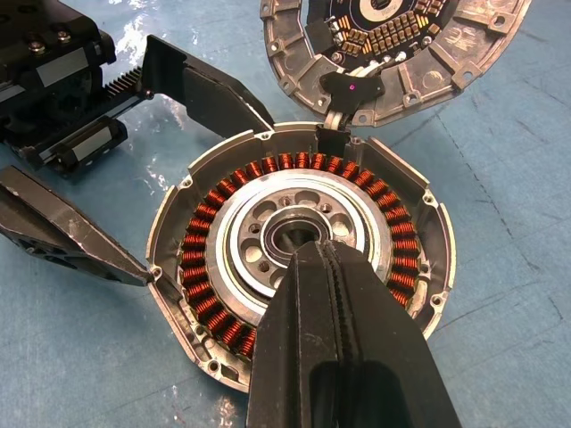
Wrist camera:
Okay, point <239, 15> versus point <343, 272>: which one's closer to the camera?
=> Should be point <343, 272>.
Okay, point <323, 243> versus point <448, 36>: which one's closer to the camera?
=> Should be point <323, 243>.
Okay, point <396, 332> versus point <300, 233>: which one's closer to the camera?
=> Should be point <396, 332>.
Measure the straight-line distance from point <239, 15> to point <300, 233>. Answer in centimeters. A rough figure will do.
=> Straight line: 18 centimetres.
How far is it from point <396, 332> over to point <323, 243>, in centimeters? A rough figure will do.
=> They're about 3 centimetres apart.
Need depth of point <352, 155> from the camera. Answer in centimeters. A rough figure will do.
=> Estimated at 13 centimetres.
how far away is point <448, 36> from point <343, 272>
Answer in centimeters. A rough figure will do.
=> My estimate is 9 centimetres.
